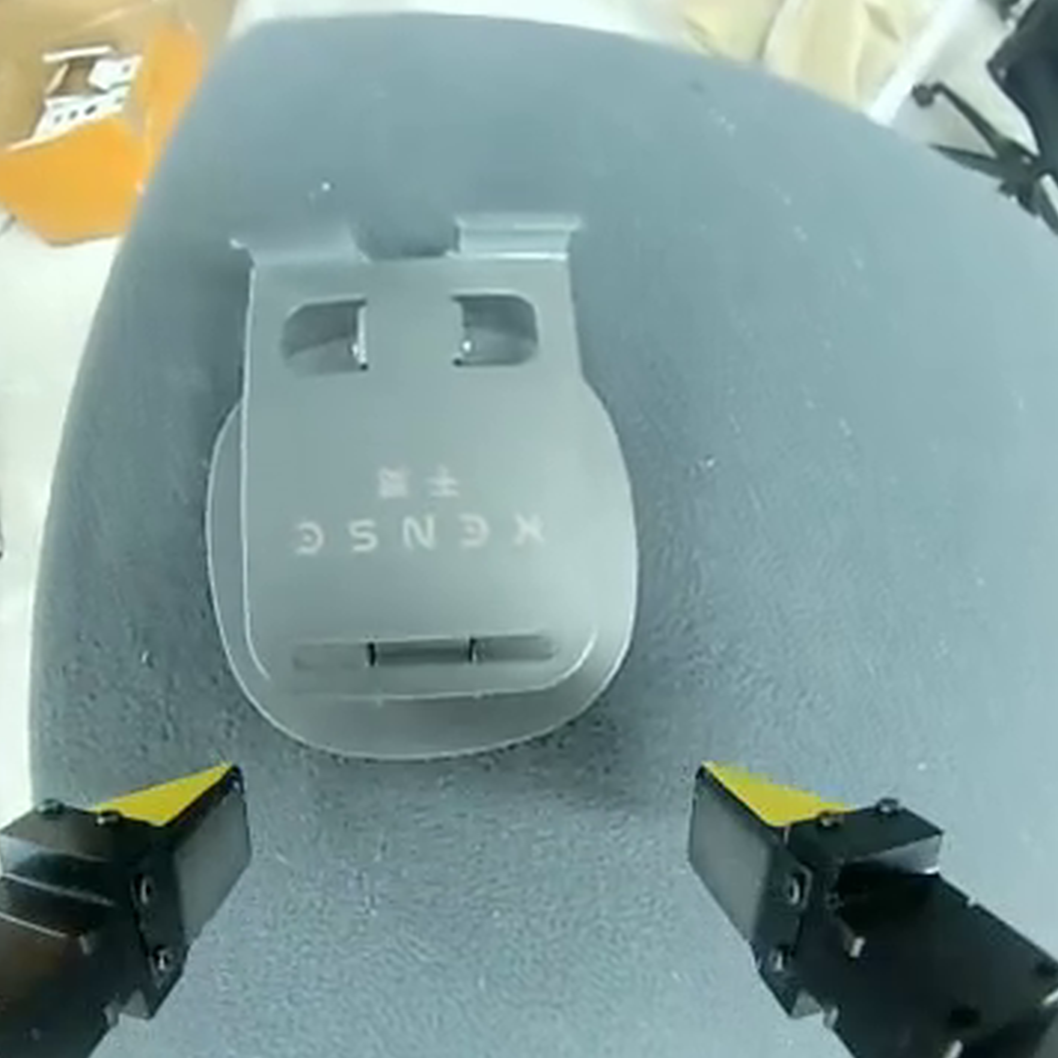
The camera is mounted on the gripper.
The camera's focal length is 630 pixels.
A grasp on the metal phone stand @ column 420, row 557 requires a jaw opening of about 86 mm.
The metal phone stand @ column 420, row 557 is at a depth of 102 mm.
